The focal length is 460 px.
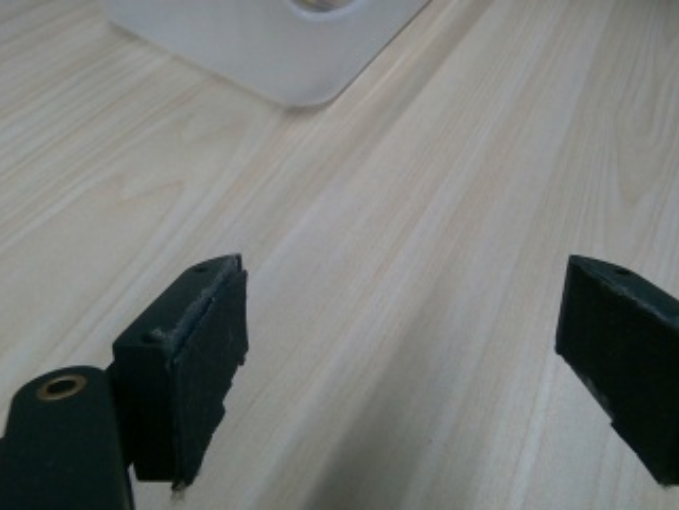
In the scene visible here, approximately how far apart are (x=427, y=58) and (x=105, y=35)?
162 mm

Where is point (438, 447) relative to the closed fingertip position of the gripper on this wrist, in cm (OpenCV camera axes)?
(1.4, 5.0, 2.4)

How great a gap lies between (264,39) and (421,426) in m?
0.15

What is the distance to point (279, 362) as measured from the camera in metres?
0.15

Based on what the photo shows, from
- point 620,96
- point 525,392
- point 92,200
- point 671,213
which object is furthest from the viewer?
point 620,96

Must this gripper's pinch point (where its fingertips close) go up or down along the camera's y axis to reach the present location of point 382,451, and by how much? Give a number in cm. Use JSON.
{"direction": "down", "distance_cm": 5.0}

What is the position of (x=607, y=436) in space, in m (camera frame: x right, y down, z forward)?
(0.086, 0.058, 0.142)

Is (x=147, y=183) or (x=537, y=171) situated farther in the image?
(x=537, y=171)

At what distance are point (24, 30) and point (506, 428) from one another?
10.72 inches

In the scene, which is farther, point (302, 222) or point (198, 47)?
point (198, 47)

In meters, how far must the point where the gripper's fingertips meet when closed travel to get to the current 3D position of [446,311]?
0.06

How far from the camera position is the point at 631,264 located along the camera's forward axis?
0.590 ft

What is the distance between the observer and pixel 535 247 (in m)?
0.18

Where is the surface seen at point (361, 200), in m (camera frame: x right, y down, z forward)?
(0.009, -0.022, 0.186)

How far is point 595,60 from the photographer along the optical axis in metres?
0.26

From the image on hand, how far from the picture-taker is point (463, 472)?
0.13 metres

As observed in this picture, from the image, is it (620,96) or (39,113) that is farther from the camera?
(620,96)

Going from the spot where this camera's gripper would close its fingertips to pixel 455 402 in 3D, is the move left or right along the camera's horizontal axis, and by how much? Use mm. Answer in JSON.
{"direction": "right", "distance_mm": 21}

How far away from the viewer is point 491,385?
0.15 m

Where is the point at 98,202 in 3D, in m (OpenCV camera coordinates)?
(-0.090, -0.019, 0.176)

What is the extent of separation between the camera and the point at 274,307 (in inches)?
6.23

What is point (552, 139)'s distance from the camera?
216mm

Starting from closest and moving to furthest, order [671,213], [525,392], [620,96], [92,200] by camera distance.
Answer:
[525,392] < [92,200] < [671,213] < [620,96]

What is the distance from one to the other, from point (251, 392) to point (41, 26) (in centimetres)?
21.1

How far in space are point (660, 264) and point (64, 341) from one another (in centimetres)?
22.1

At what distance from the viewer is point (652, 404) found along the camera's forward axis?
72 millimetres
